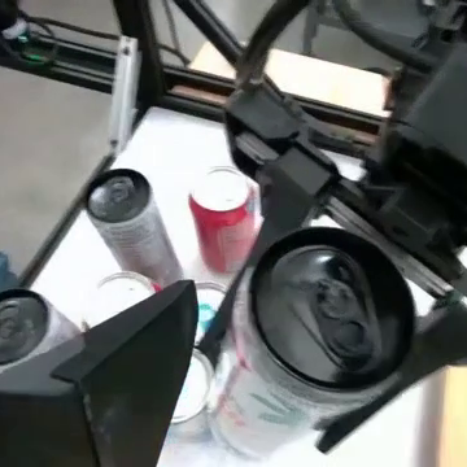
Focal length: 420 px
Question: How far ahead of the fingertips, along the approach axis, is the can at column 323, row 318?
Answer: 1.1 cm

